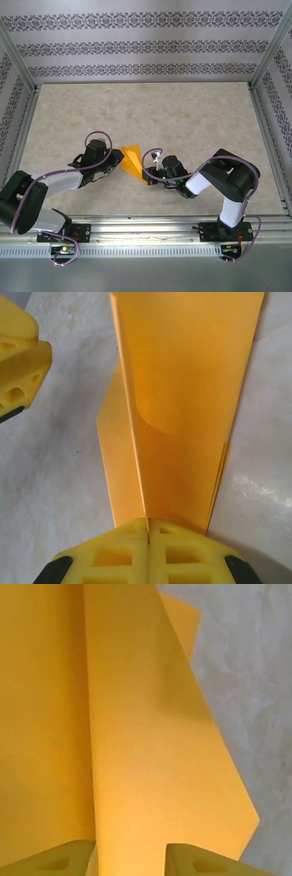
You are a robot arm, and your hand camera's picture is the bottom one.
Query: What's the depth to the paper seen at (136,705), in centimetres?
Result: Approximately 12.6cm.
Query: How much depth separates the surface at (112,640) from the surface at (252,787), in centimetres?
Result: 14.3cm.
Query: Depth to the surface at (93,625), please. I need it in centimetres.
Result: It's roughly 12.6cm from the lens.
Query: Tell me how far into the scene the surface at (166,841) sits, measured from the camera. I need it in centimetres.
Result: The surface at (166,841) sits about 14.0cm away.
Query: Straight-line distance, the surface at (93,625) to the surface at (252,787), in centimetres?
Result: 17.1cm
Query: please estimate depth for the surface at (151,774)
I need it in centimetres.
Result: 13.2cm, roughly.
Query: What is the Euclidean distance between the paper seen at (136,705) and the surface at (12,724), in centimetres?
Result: My estimate is 3.6cm.
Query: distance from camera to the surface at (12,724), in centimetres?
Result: Its depth is about 13.1cm.
